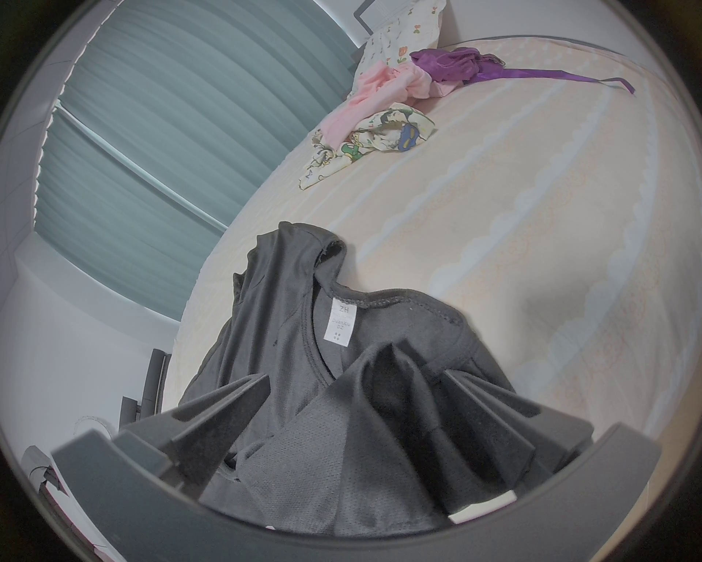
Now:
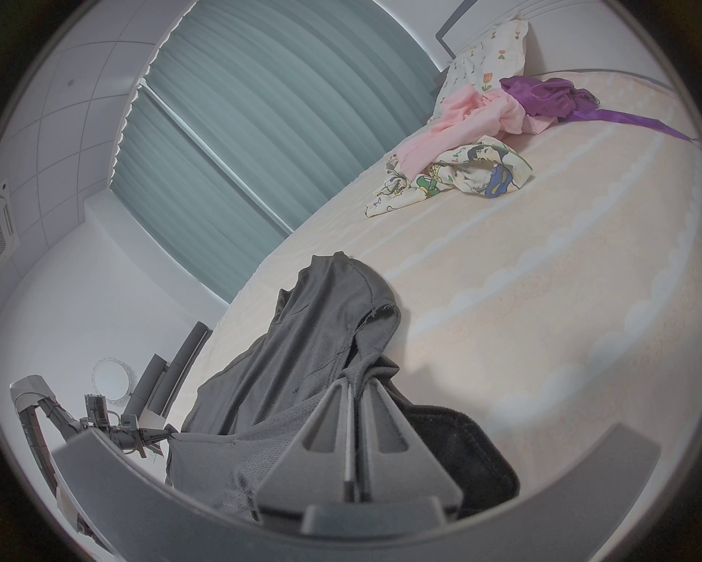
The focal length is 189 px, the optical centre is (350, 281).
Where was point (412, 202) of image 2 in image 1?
[340, 168]
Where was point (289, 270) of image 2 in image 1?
[236, 258]
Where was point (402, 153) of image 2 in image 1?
[325, 127]
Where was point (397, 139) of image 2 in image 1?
[320, 117]
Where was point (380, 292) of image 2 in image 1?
[327, 237]
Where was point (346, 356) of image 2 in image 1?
[311, 294]
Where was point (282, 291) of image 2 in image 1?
[236, 275]
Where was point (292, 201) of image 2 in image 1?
[221, 197]
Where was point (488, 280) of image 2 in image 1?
[407, 205]
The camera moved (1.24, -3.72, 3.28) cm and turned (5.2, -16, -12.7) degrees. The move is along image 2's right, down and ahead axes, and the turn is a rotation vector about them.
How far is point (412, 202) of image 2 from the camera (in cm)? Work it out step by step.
In image 1: (340, 168)
Lens distortion: too large to triangulate
Estimated depth ≈ 28.2 cm
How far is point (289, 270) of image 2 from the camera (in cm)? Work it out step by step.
In image 1: (236, 258)
Lens distortion: too large to triangulate
Estimated depth ≈ 54.9 cm
